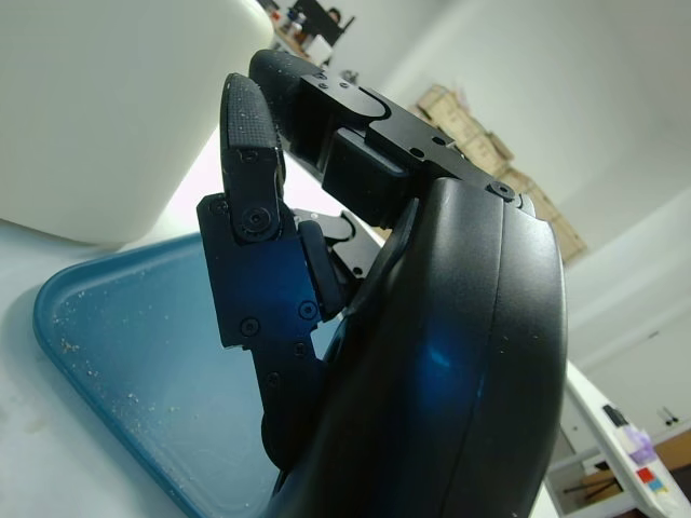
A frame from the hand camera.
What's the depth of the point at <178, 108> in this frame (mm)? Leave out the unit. 168
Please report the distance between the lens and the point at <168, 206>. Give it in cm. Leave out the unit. 27.2
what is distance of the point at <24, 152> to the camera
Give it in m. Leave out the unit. 0.154
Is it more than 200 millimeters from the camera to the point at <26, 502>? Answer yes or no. No
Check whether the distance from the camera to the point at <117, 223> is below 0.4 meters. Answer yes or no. Yes
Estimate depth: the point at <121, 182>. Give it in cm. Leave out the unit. 18.5
